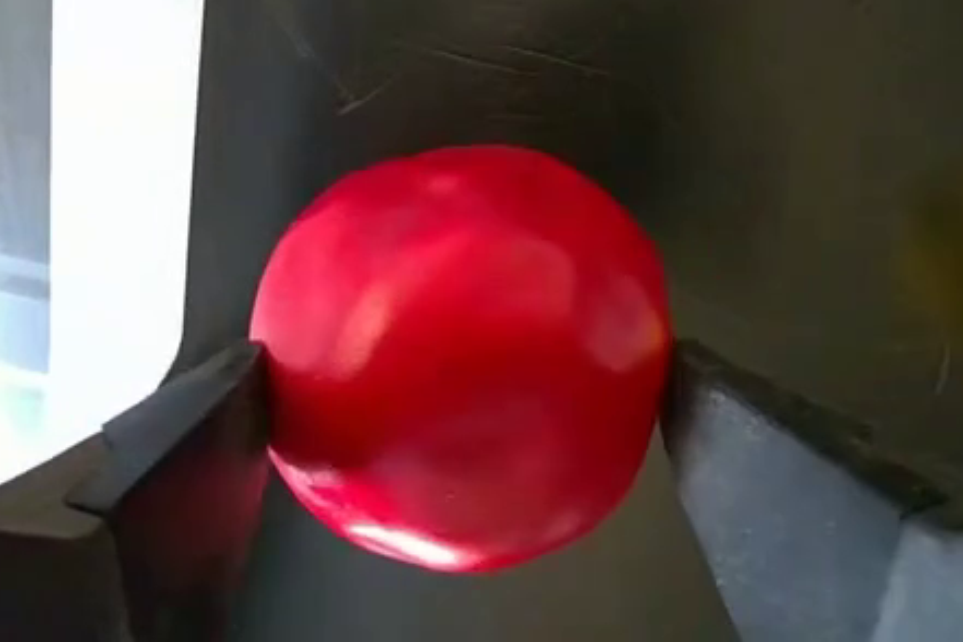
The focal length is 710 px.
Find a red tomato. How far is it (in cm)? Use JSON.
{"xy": [455, 348], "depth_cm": 8.9}
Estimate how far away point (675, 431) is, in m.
0.10
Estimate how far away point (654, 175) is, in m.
0.13
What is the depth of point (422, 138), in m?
0.14
